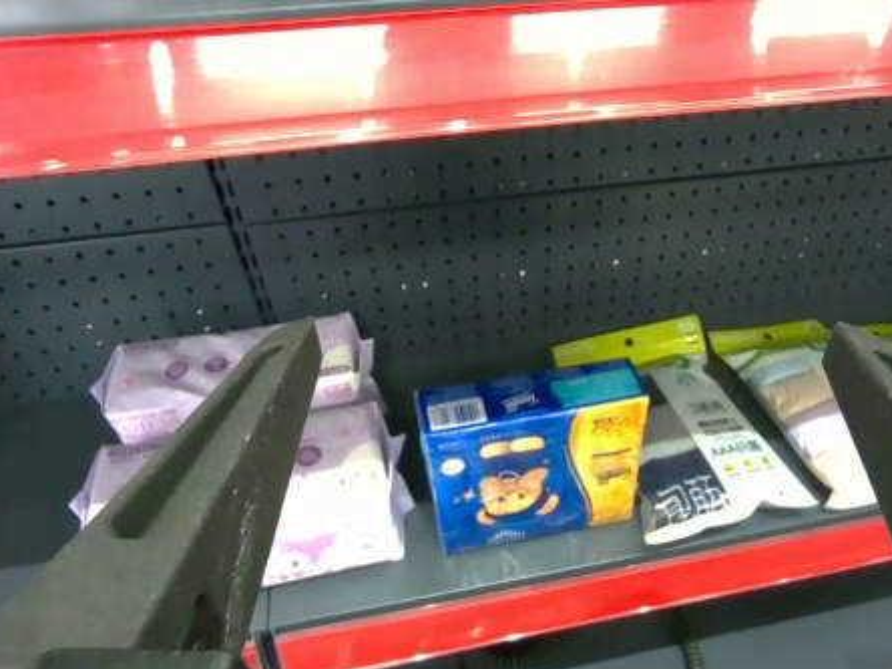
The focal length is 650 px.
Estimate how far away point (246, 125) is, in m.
0.221
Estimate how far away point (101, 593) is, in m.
0.070
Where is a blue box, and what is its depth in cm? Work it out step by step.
Pixel: (529, 459)
Endpoints: (429, 473), (644, 434)
Apparent size = sqrt((644 - 429)^2 + (473 - 434)^2) = 219 px
Real size ≈ 16.1 cm
Depth = focal length * real size / apparent size = 650 * 16.1 / 219 = 47.8 cm
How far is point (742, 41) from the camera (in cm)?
23.6
